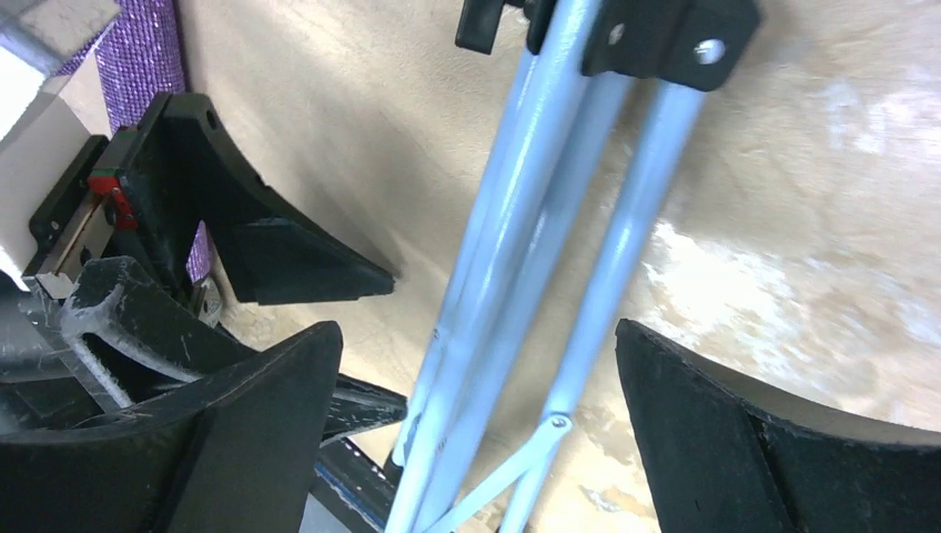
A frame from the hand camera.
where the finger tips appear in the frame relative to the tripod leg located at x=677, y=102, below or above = below
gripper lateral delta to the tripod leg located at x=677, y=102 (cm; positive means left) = -5.7
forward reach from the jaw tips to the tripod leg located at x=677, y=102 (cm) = 4.4
